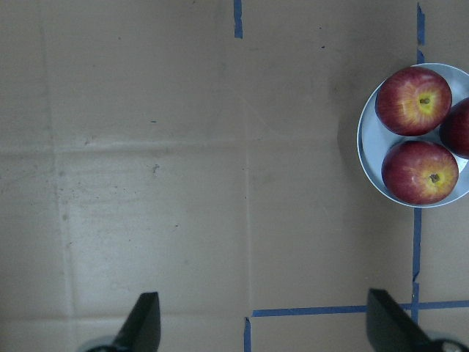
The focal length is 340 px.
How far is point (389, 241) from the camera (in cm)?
45.5
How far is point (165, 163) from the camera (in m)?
0.441
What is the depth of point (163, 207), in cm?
44.7
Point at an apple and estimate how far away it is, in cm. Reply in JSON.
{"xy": [414, 98], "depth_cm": 36.5}
